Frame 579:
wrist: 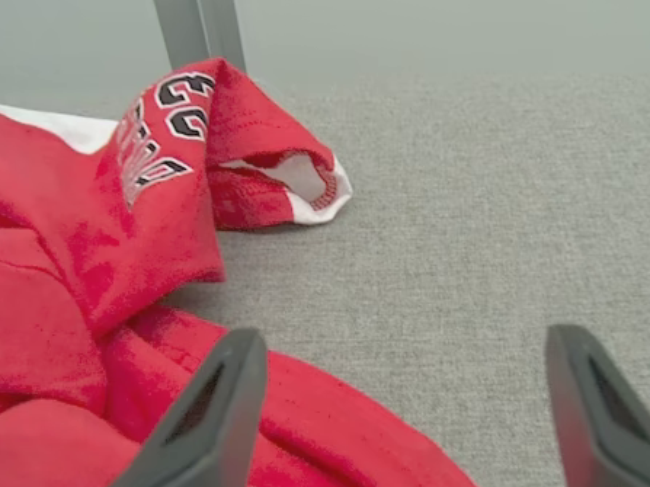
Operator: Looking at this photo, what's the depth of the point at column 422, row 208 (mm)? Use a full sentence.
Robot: In this image, the depth of the point at column 422, row 208 is roughly 282 mm.
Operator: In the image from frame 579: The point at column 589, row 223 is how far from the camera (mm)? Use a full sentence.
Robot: The range from the camera to the point at column 589, row 223 is 267 mm.
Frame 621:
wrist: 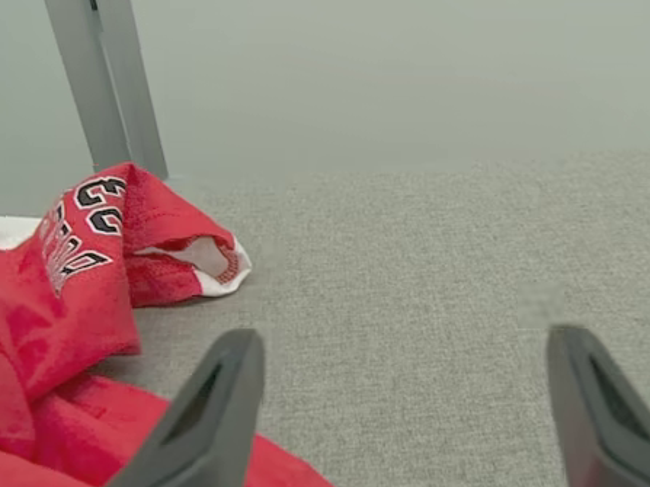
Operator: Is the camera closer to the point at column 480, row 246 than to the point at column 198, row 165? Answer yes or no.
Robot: yes
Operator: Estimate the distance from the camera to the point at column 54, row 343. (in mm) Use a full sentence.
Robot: Along the camera's viewing axis, the point at column 54, row 343 is 245 mm out.
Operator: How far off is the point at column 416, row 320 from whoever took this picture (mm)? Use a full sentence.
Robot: Relative to the camera, the point at column 416, row 320 sits at a depth of 298 mm.
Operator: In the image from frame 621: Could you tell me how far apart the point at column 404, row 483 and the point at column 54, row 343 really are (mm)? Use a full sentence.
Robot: The 3D distance between the point at column 404, row 483 and the point at column 54, row 343 comes to 125 mm.
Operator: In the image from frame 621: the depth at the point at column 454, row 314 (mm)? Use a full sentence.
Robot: Measured from the camera, the point at column 454, row 314 is 301 mm away.
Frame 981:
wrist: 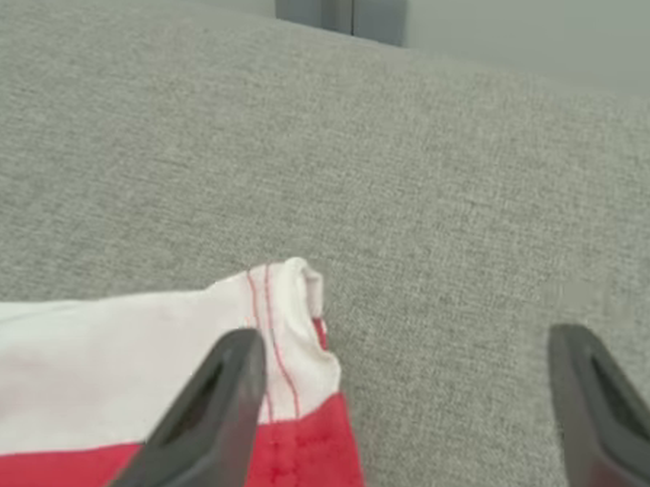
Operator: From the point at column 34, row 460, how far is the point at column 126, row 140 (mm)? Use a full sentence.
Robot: From the point at column 34, row 460 to the point at column 126, row 140 it is 111 mm.
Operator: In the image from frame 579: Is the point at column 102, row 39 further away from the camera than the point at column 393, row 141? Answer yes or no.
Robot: yes
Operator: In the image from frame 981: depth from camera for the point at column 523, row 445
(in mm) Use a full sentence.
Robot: The point at column 523, row 445 appears at a camera distance of 155 mm.
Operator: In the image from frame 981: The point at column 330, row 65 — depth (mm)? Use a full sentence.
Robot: The point at column 330, row 65 is at a depth of 261 mm.
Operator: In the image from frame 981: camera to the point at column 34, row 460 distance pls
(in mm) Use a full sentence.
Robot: Measured from the camera, the point at column 34, row 460 is 141 mm away.
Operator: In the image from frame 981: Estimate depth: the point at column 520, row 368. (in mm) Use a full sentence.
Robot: Along the camera's viewing axis, the point at column 520, row 368 is 170 mm out.
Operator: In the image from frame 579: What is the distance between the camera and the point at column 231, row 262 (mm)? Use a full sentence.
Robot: Relative to the camera, the point at column 231, row 262 sits at a depth of 262 mm.
